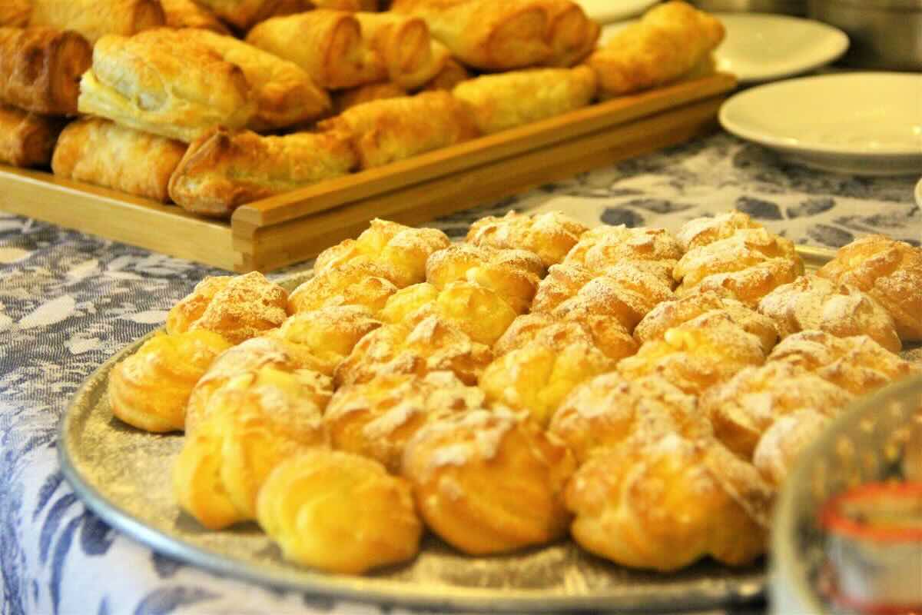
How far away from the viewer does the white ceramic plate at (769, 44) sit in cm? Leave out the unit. 128.6
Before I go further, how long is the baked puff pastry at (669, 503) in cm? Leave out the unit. 6.2
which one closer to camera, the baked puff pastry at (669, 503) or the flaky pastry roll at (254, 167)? baked puff pastry
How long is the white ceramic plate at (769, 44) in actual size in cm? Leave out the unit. 17.2
